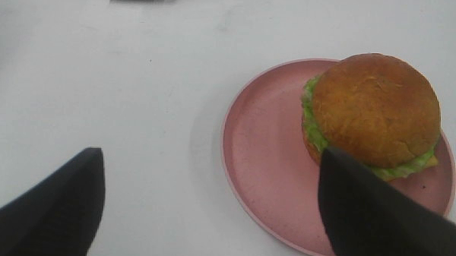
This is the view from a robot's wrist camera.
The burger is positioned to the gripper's right.
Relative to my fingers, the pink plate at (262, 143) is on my right.
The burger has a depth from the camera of 309 mm.
